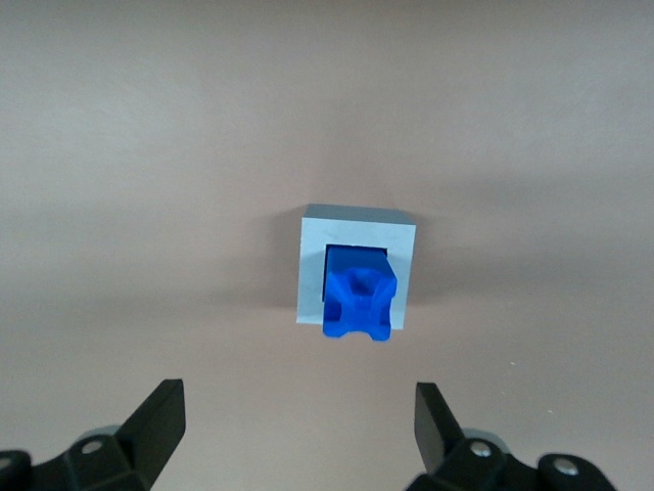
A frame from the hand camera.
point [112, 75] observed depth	358 millimetres
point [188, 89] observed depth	362 millimetres
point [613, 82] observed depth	369 millimetres
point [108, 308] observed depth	409 millimetres
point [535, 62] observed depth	363 millimetres
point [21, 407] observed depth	432 millimetres
